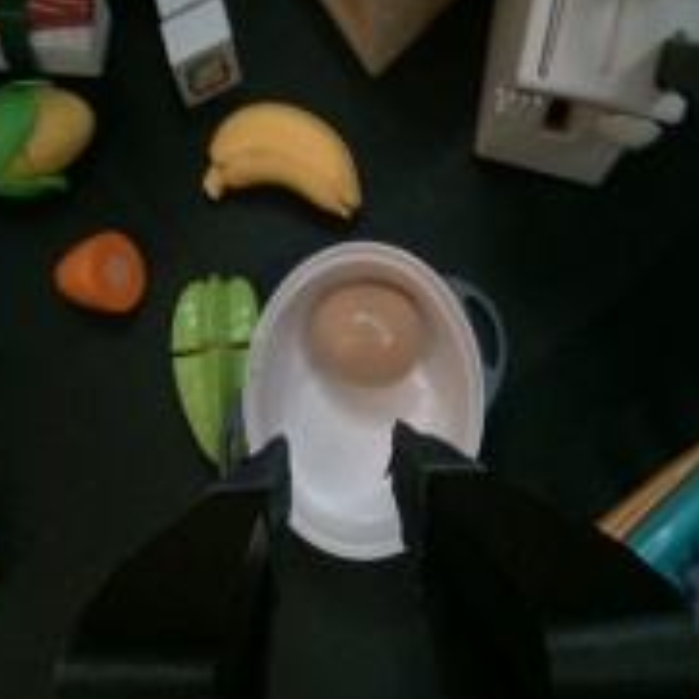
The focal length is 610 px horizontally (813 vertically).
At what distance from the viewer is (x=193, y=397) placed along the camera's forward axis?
31.4 centimetres

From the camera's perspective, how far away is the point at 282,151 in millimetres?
345

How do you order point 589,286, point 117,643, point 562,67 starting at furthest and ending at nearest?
1. point 589,286
2. point 562,67
3. point 117,643

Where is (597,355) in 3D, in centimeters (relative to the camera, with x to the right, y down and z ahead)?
(14.1, 0.3, 35.3)

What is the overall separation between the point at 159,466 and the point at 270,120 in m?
0.161

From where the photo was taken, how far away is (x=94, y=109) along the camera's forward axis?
378 millimetres

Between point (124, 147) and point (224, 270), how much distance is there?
0.090 m

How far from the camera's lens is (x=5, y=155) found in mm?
335

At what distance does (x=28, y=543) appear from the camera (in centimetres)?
33.3

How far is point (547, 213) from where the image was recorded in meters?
0.368

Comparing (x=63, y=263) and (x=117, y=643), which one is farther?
(x=63, y=263)

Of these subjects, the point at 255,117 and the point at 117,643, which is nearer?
the point at 117,643

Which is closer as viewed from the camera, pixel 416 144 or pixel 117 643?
pixel 117 643

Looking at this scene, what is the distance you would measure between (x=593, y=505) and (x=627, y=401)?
0.049 m

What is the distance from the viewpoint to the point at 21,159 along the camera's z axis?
0.338 meters

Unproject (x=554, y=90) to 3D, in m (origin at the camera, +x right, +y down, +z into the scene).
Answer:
(0.095, -0.090, 0.288)

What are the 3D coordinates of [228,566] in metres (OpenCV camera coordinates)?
(-0.018, 0.024, 0.087)

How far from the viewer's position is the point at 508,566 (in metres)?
0.084

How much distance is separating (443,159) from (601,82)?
0.349 ft

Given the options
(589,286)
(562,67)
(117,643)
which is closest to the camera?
(117,643)

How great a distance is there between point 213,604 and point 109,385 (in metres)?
0.298

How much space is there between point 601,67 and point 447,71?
11.8 cm

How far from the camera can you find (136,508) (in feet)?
1.103
